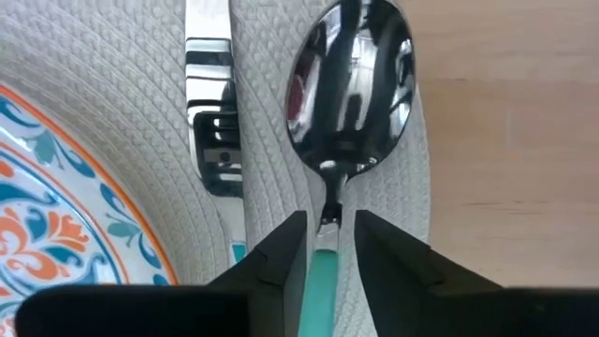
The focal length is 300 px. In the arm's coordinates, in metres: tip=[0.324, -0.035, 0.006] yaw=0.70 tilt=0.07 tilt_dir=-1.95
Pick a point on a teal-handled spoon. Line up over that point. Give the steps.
Teal-handled spoon: pixel (351, 84)
Where the gripper would land: (329, 218)
Offset right in the image ~ 0.005 m
Offset up in the image ~ 0.048 m
Image right, in the arm's axes = (cos(yaw), sin(yaw)) = (cos(0.70), sin(0.70)) = (0.765, 0.644)
Image up, in the arm's axes = (-sin(yaw), cos(yaw)) = (-0.644, 0.765)
Move = offset right * image right + offset up * image up = 0.005 * (0.765, 0.644) + 0.048 * (-0.644, 0.765) = (-0.027, 0.040) m
Goal = tip + move = (0.324, -0.035) + (-0.027, 0.040) = (0.297, 0.005) m
Length of the move = sqrt((-0.027)**2 + 0.040**2) = 0.048 m
Already lined up (within 0.02 m)? 0.048 >= 0.02, so no
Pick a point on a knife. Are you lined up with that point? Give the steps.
Knife: pixel (208, 94)
Where the gripper would land: (329, 218)
Offset right in the image ~ -0.041 m
Offset up in the image ~ 0.044 m
Image right, in the arm's axes = (cos(yaw), sin(yaw)) = (cos(0.70), sin(0.70)) = (0.765, 0.644)
Image up, in the arm's axes = (-sin(yaw), cos(yaw)) = (-0.644, 0.765)
Move = offset right * image right + offset up * image up = -0.041 * (0.765, 0.644) + 0.044 * (-0.644, 0.765) = (-0.060, 0.007) m
Goal = tip + move = (0.324, -0.035) + (-0.060, 0.007) = (0.264, -0.028) m
Length of the move = sqrt((-0.060)**2 + 0.007**2) = 0.060 m
Lined up (within 0.02 m)? 0.060 >= 0.02, so no
